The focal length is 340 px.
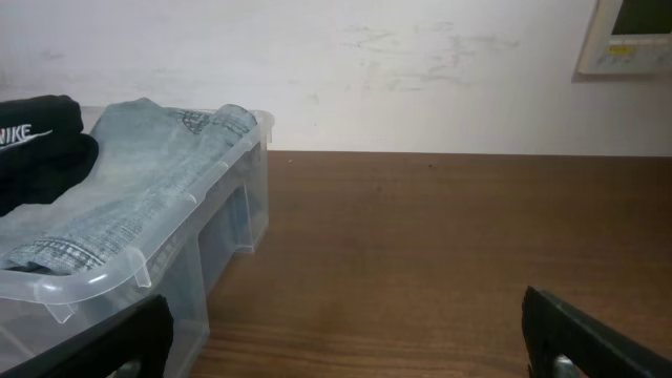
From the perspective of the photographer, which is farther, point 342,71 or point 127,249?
point 342,71

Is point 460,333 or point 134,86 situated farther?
point 134,86

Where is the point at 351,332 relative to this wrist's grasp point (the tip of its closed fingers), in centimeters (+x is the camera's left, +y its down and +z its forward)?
(-1.6, 9.0, 19.9)

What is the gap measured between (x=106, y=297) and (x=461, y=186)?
46.3cm

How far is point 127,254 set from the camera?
0.577 ft

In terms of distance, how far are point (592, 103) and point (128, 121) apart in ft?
2.21

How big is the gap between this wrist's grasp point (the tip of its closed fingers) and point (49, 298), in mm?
148

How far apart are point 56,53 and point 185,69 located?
228 mm

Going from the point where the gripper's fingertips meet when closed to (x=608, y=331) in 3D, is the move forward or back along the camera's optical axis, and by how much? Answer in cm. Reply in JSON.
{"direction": "back", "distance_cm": 2.8}

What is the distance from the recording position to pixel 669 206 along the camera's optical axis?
0.45 metres

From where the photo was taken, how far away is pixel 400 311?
1.023 ft

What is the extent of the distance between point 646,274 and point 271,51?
56.5 cm

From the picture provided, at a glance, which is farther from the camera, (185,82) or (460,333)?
(185,82)

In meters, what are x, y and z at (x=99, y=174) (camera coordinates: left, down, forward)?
(0.222, -0.012, 0.321)

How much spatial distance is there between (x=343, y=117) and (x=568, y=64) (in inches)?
14.35

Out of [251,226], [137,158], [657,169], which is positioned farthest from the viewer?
[657,169]

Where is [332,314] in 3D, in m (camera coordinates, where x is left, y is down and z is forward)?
(0.001, 0.115, 0.310)

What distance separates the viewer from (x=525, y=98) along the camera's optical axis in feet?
1.83

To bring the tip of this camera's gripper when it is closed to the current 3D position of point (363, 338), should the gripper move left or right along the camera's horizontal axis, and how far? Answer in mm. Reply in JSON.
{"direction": "right", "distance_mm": 26}

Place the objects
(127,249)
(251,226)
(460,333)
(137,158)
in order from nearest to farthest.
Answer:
(127,249), (460,333), (137,158), (251,226)

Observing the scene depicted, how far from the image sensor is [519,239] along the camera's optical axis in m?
0.40

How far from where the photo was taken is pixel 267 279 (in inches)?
13.80

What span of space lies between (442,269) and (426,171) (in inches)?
9.09

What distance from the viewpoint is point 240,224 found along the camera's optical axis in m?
0.37

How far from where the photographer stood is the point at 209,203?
0.819 ft

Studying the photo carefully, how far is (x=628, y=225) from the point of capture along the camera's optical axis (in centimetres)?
41.9

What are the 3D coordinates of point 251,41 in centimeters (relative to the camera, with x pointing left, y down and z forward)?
(13.2, -23.8, 55.1)
